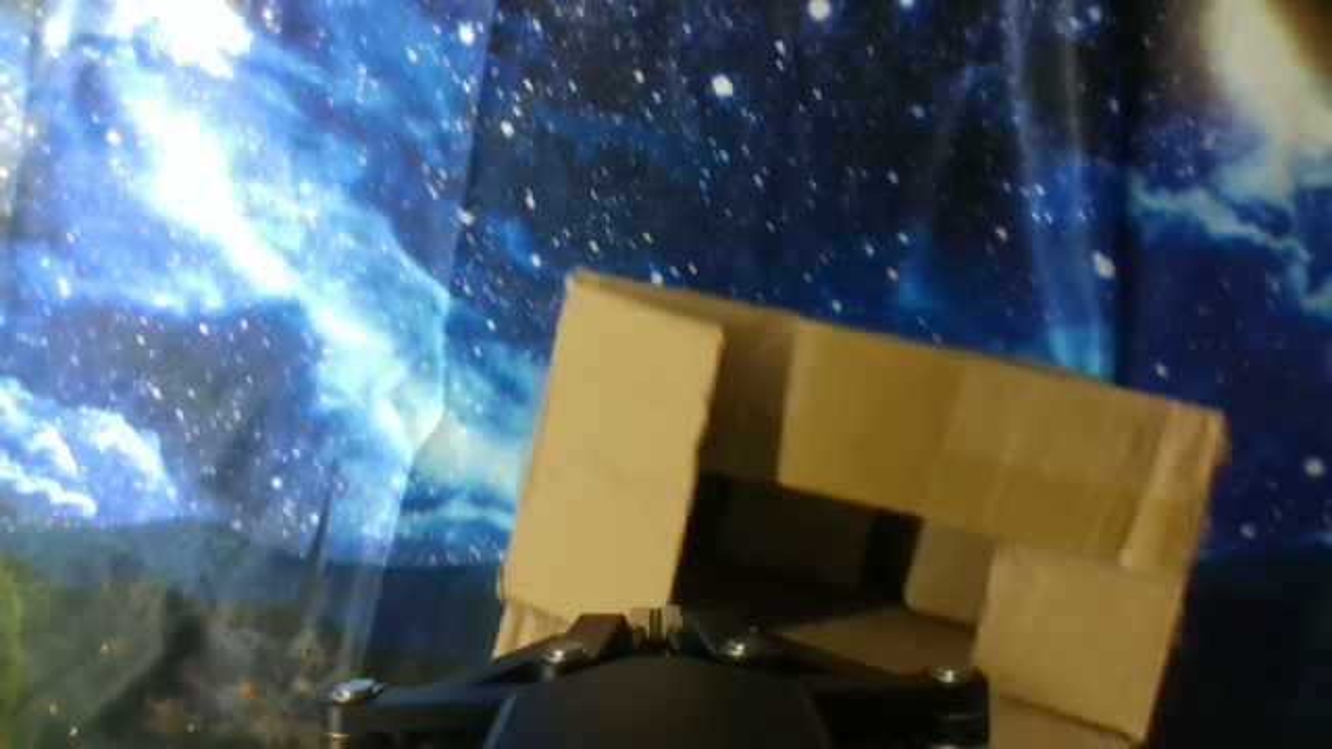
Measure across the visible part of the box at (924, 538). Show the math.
Actual span ≈ 20.7 cm
Edge pixels: (529, 457), (1181, 592)
Span in pixels = √((1181 - 529)² + (592 - 457)²) = 666 px
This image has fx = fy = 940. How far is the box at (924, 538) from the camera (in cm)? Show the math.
Distance = focal length × actual span / span in pixels = 940 × 20.7 / 666 = 29.2 cm
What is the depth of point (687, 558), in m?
0.369
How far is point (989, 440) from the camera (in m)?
0.292
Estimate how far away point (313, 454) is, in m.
0.438
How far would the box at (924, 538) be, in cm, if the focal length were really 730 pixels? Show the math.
Distance = focal length × actual span / span in pixels = 730 × 20.7 / 666 = 22.7 cm
